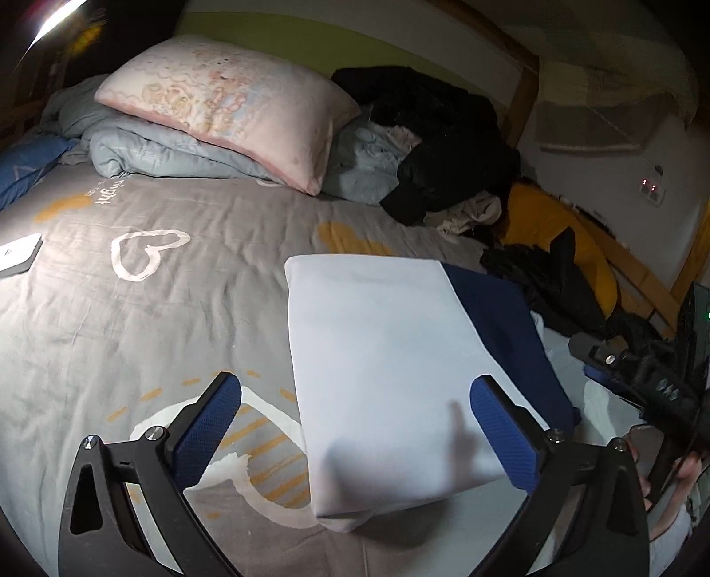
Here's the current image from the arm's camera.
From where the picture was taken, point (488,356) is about 6.3 in away.
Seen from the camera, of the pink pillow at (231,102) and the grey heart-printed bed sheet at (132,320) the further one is the pink pillow.
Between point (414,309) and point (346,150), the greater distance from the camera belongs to point (346,150).
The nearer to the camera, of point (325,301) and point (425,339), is point (425,339).
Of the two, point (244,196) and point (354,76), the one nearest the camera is point (244,196).
